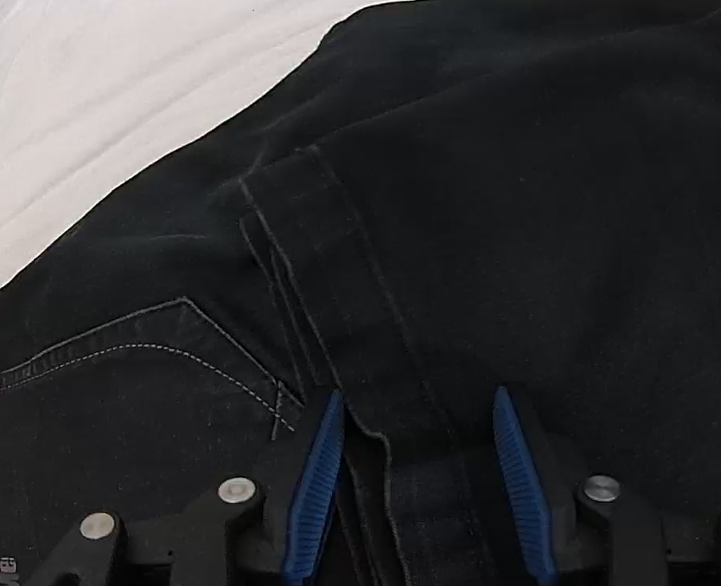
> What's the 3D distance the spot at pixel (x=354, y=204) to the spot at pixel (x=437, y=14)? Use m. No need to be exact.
0.10 m.
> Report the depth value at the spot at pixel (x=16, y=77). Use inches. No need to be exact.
13 in.
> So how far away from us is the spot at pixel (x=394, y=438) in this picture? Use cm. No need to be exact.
12 cm.
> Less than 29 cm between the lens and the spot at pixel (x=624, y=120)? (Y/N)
Y.
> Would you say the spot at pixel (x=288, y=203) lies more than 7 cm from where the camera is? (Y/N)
Y.
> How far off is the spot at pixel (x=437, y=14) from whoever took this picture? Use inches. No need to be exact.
7 in.
